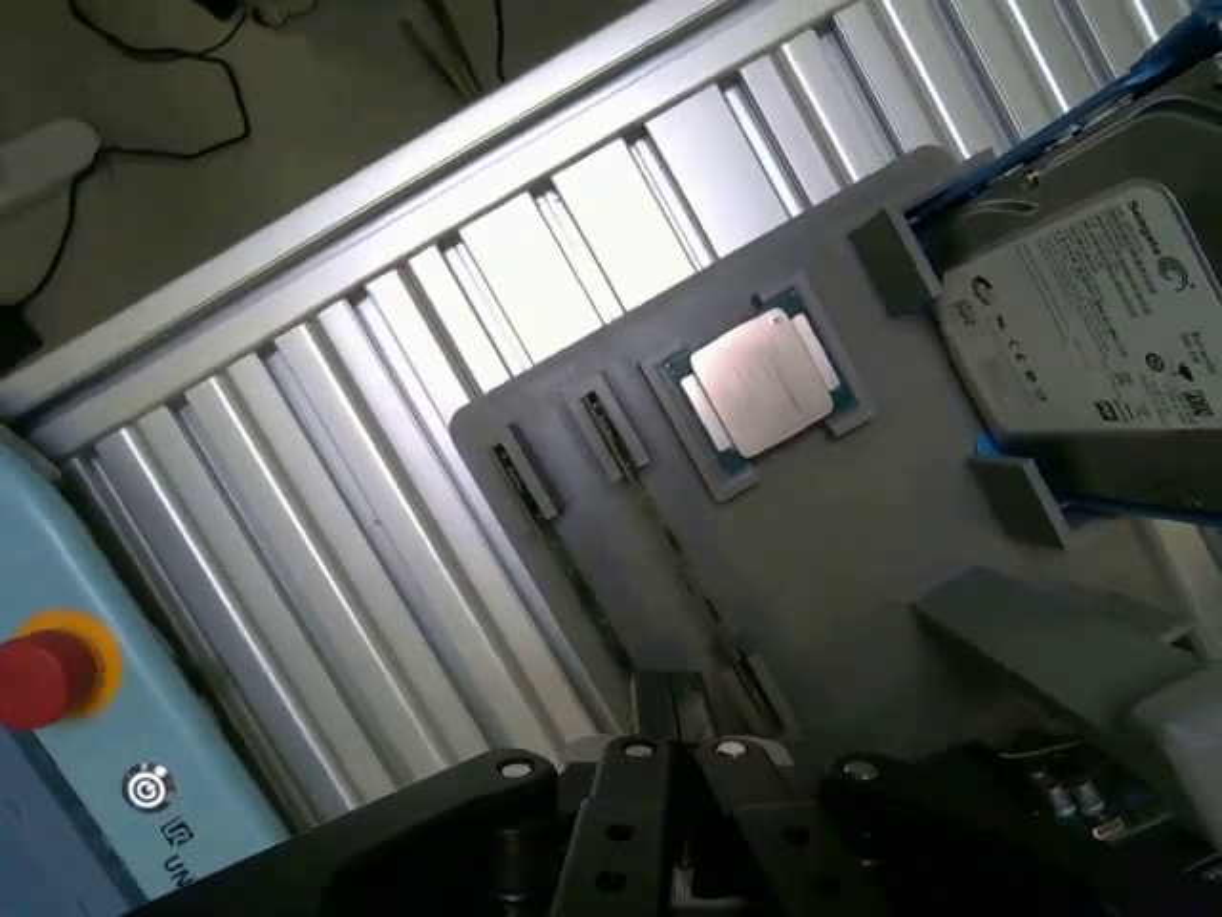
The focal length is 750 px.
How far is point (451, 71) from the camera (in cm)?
109.3
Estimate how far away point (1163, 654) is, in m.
0.17
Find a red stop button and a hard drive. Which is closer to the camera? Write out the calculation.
Red stop button: at (48, 667), depth ≈ 22.8 cm
Hard drive: at (1079, 304), depth ≈ 19.0 cm
Depths: 19.0 < 22.8
Closer to the camera: hard drive
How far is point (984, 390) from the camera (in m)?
0.26
